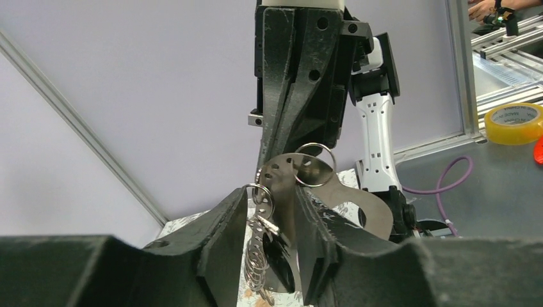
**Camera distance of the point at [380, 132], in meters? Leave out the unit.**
0.497

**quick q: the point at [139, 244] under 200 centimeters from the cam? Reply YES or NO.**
YES.

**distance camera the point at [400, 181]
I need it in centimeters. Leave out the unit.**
67.4

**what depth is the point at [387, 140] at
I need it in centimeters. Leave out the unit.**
49.0

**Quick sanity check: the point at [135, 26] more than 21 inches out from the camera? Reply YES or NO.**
YES.

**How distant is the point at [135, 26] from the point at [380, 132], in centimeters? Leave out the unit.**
62.8

